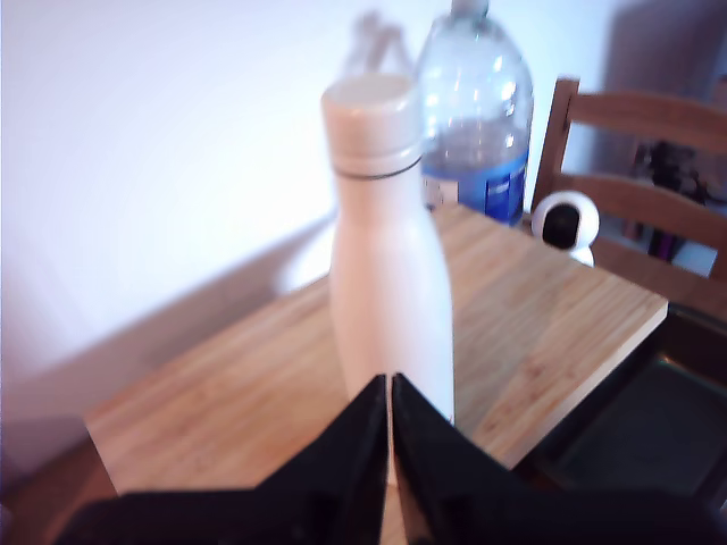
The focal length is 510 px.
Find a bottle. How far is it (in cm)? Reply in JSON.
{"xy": [390, 278], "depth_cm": 23.8}
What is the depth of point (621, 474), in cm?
48.3
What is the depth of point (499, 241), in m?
0.556
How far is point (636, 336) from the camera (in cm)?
43.9
